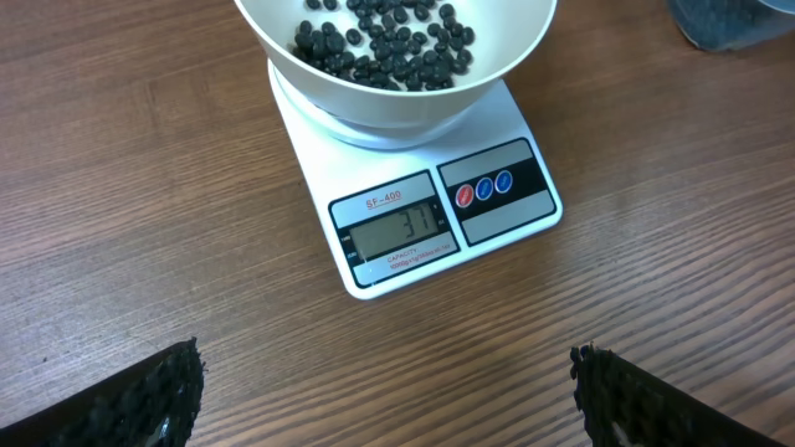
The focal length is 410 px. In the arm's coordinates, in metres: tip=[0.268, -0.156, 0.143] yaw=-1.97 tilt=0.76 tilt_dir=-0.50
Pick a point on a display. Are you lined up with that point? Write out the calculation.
Display: pixel (390, 231)
Where the gripper would land if it went straight down: (372, 357)
Offset right in the image ≈ 0.008 m
Offset up in the image ≈ 0.073 m
Image right, in the arm's axes = (cos(yaw), sin(yaw)) = (cos(-1.97), sin(-1.97)) = (-0.389, -0.921)
Image up, in the arm's axes = (-sin(yaw), cos(yaw)) = (0.921, -0.389)
Move = offset right × image right + offset up × image up = 0.008 × (-0.389, -0.921) + 0.073 × (0.921, -0.389) = (0.064, -0.036) m
Goal = tip + move = (0.268, -0.156) + (0.064, -0.036) = (0.332, -0.192) m
Length of the move = √(0.064² + (-0.036)²) = 0.073 m
Lined up (within 0.02 m)? 0.073 ≥ 0.02, so no
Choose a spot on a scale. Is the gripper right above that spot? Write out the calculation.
Scale: pixel (424, 205)
Where the gripper would land if it went straight down: (372, 357)
Offset right in the image ≈ 0.029 m
Offset up in the image ≈ 0.091 m
Image right, in the arm's axes = (cos(yaw), sin(yaw)) = (cos(-1.97), sin(-1.97)) = (-0.389, -0.921)
Image up, in the arm's axes = (-sin(yaw), cos(yaw)) = (0.921, -0.389)
Move = offset right × image right + offset up × image up = 0.029 × (-0.389, -0.921) + 0.091 × (0.921, -0.389) = (0.073, -0.062) m
Goal = tip + move = (0.268, -0.156) + (0.073, -0.062) = (0.341, -0.218) m
Length of the move = √(0.073² + (-0.062)²) = 0.096 m
Lined up (within 0.02 m)? 0.096 ≥ 0.02, so no
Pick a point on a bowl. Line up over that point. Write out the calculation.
Bowl: pixel (509, 22)
Where the gripper would land if it went straight down: (372, 357)
Offset right in the image ≈ 0.073 m
Offset up in the image ≈ 0.192 m
Image right, in the arm's axes = (cos(yaw), sin(yaw)) = (cos(-1.97), sin(-1.97)) = (-0.389, -0.921)
Image up, in the arm's axes = (-sin(yaw), cos(yaw)) = (0.921, -0.389)
Move = offset right × image right + offset up × image up = 0.073 × (-0.389, -0.921) + 0.192 × (0.921, -0.389) = (0.148, -0.142) m
Goal = tip + move = (0.268, -0.156) + (0.148, -0.142) = (0.416, -0.298) m
Length of the move = √(0.148² + (-0.142)²) = 0.205 m
Lined up before the move (within 0.02 m)? 0.205 ≥ 0.02, so no
